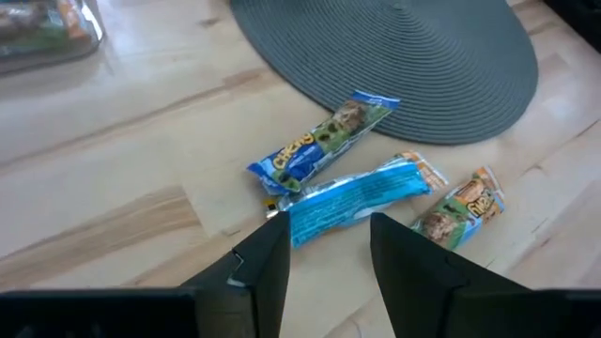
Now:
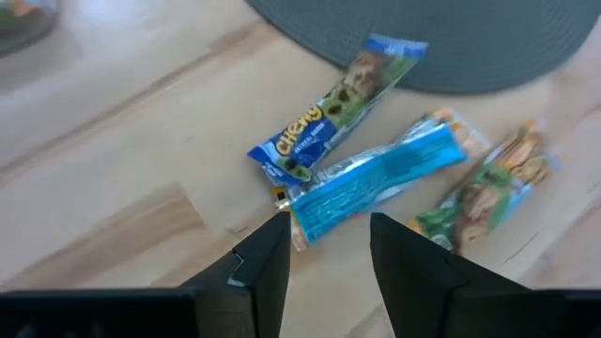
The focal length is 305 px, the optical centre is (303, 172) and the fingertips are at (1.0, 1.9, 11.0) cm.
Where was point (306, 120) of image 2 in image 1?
[300, 143]
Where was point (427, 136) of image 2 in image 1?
[398, 168]
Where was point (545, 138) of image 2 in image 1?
[493, 185]
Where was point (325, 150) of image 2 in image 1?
[313, 170]
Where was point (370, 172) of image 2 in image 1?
[350, 192]
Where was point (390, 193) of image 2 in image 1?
[365, 213]
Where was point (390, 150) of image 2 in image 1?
[367, 175]
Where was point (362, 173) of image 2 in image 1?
[343, 191]
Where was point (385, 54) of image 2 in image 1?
[367, 103]
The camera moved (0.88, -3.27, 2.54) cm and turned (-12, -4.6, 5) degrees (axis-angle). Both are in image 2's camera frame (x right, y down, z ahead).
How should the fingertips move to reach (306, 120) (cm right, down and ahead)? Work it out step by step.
In image 1: (300, 143)
Lens distortion: small
Corrected for the turn = (300, 143) rotated by (12, 4.6, -5) degrees = (319, 75)
Disparity in y = 75 − 120 = -45 px
Pixels from centre = 75 − 172 = -97 px
Depth = (focal length × move down − pixels from centre × move ahead) / disparity = (305 × (-3.27) − (-97) × 2.54) / (-45) = (-997.35 − (-246.38)) / (-45) = -750.97 / (-45) = 16.7 cm
Right of the camera = (x − centre x) × depth / focal length = (306 − 303) × 16.7 / 305 = 0.2 cm
Down from the camera = (y − centre y) × depth / focal length = (120 − 172) × 16.7 / 305 = -2.8 cm
Offset = (right, down, depth) − fingertips = (0.2, -2.8, 16.7) − (1.0, 1.9, 11.0) = (-0.8, -4.7, 5.7) cm
Between the fingers? no
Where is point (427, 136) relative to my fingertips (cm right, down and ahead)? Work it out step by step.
In image 1: (398, 168)
Lens distortion: small
Corrected for the turn = (398, 168) rotated by (12, 4.6, -5) degrees = (425, 92)
Disparity in y = 92 − 136 = -44 px
Pixels from centre = 92 − 172 = -80 px
Depth = (focal length × move down − pixels from centre × move ahead) / disparity = (305 × (-3.27) − (-80) × 2.54) / (-44) = (-997.35 − (-203.2)) / (-44) = -794.15 / (-44) = 18.0 cm
Right of the camera = (x − centre x) × depth / focal length = (427 − 303) × 18.0 / 305 = 7.3 cm
Down from the camera = (y − centre y) × depth / focal length = (136 − 172) × 18.0 / 305 = -2.1 cm
Offset = (right, down, depth) − fingertips = (7.3, -2.1, 18.0) − (1.0, 1.9, 11.0) = (6.3, -4.0, 7.0) cm
Between the fingers? no
